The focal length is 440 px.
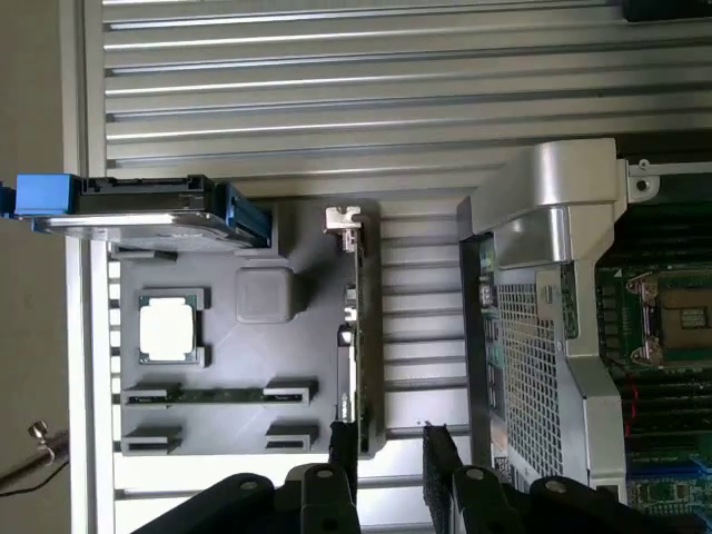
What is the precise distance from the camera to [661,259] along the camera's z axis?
34.7cm

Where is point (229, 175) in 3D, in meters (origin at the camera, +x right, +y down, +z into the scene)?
(-0.107, -0.083, 0.375)

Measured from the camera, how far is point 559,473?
0.23 meters

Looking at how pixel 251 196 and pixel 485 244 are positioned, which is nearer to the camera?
pixel 485 244

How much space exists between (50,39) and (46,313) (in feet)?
2.59

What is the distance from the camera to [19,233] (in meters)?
1.24

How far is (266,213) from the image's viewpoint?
326 millimetres

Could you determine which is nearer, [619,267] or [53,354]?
[619,267]

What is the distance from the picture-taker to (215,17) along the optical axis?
0.38 meters

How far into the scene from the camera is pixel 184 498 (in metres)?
0.36

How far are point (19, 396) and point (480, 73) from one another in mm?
1446

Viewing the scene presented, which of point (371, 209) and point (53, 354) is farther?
point (53, 354)

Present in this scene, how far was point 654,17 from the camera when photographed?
1.235ft

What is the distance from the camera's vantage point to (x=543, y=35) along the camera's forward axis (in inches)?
14.93

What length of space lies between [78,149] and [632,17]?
49.3cm

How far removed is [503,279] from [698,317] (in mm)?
180

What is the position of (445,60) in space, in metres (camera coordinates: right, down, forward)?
(0.079, -0.184, 0.378)

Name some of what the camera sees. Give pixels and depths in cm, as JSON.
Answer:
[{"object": "grey parts holder", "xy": [240, 356], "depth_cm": 36.3}, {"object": "open computer case", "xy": [534, 367], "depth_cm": 25.4}, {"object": "drive", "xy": [138, 207], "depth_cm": 21.8}, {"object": "green motherboard", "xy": [668, 334], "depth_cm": 34.3}, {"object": "processor chip", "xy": [170, 328], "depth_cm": 35.0}]
